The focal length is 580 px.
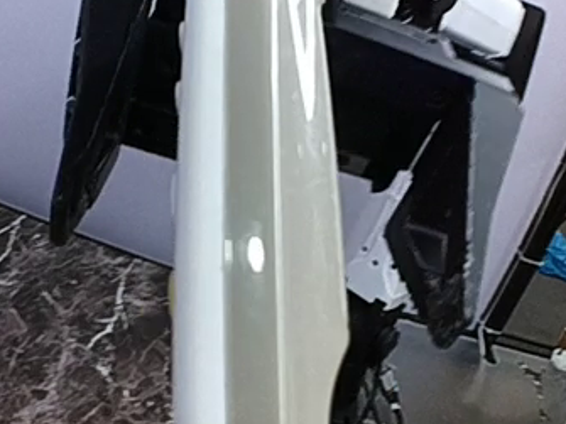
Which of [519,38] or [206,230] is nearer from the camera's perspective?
[206,230]

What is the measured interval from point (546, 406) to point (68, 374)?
2.055ft

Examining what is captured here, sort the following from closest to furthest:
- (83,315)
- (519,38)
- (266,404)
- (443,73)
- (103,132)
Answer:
(266,404), (103,132), (443,73), (519,38), (83,315)

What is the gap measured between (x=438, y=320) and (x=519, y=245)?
0.715 metres

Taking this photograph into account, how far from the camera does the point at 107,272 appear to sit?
2.350ft

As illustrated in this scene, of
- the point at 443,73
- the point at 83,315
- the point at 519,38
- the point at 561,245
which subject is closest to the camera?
the point at 443,73

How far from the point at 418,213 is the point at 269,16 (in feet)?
0.384

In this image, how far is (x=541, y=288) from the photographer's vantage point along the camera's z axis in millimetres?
3128

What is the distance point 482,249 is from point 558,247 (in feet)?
12.690

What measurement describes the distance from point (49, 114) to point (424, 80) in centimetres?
73.3

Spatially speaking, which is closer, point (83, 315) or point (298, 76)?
point (298, 76)

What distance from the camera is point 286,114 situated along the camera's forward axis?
77 mm

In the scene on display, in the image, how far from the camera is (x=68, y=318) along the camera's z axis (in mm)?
619

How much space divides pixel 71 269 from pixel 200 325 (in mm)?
682

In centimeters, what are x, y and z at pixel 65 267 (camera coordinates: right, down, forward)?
(-27.4, 7.3, 69.6)

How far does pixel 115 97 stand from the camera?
0.140 m

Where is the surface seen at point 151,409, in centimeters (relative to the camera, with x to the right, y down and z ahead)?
(-12.9, 19.7, 54.3)

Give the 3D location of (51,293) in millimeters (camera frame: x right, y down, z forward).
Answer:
(-271, 99, 643)

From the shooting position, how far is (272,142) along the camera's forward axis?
0.245 feet

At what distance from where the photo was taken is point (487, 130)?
0.523 ft

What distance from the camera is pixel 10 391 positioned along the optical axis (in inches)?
19.48

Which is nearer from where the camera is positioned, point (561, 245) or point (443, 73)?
point (443, 73)

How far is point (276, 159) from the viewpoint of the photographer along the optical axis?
0.074 metres
